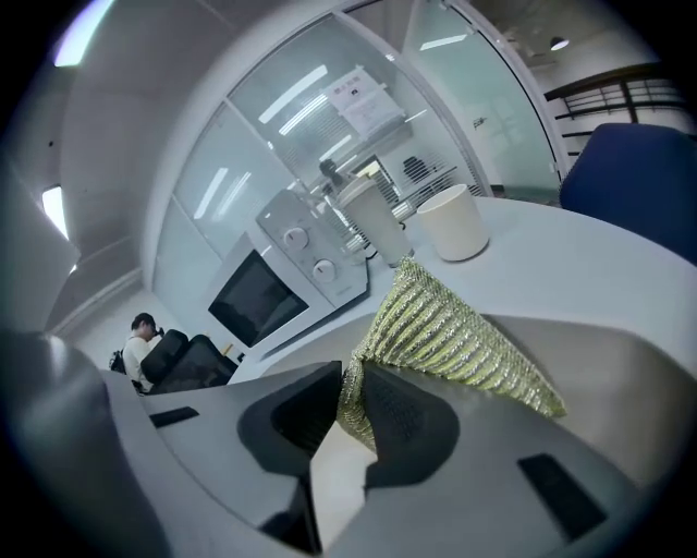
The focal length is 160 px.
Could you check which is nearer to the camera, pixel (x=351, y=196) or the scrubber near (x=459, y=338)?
the scrubber near (x=459, y=338)

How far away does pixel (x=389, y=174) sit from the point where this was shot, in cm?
99.5 centimetres

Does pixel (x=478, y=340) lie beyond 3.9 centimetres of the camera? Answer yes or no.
yes

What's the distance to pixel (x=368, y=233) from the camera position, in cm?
33.2 centimetres

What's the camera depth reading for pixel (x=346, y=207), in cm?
30.6 centimetres

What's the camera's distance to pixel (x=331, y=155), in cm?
95.5 centimetres

